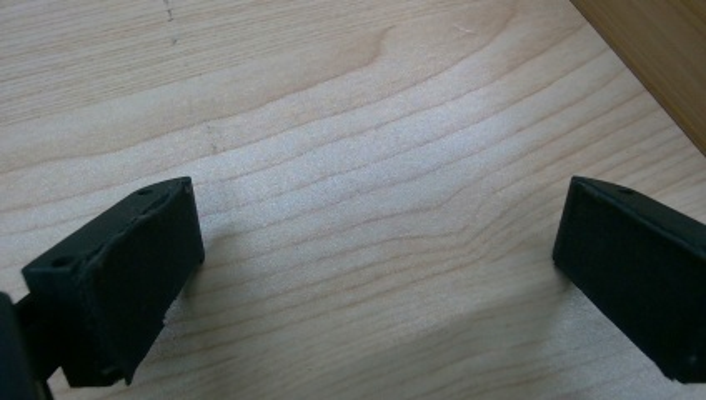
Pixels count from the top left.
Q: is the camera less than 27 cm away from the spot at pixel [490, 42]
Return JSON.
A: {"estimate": true}
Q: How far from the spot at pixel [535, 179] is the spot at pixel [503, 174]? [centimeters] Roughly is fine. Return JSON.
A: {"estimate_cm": 1}
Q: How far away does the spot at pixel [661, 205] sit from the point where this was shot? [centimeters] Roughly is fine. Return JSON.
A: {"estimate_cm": 7}
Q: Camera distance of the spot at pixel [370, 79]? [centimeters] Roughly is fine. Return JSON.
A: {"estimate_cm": 13}
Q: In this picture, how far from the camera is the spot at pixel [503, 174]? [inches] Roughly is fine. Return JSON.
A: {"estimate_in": 5}
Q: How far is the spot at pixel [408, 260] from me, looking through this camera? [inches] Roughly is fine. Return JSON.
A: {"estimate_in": 4}
